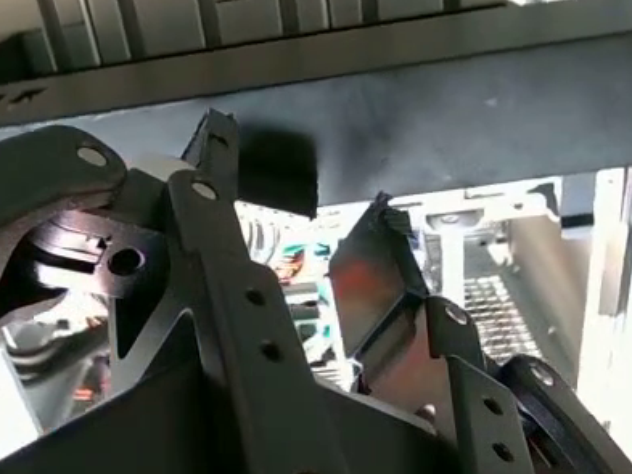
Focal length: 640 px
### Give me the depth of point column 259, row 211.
Around 15.4 centimeters.

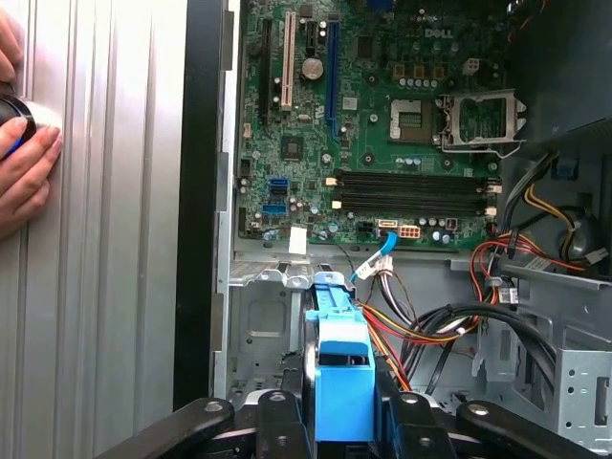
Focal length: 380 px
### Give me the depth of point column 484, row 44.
Around 35.3 centimeters.

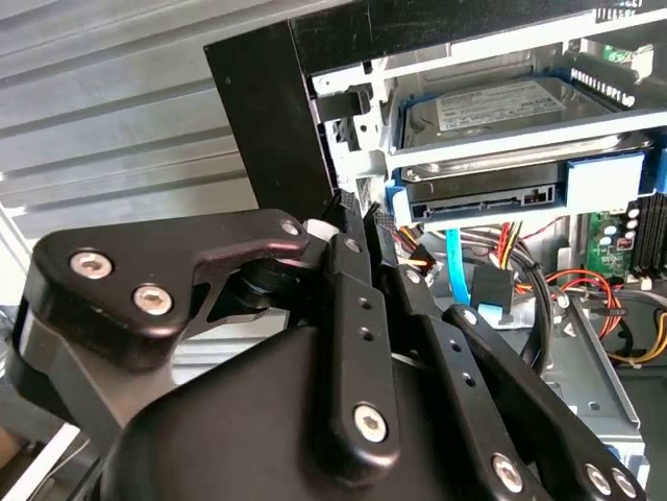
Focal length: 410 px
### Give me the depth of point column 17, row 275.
Around 49.3 centimeters.

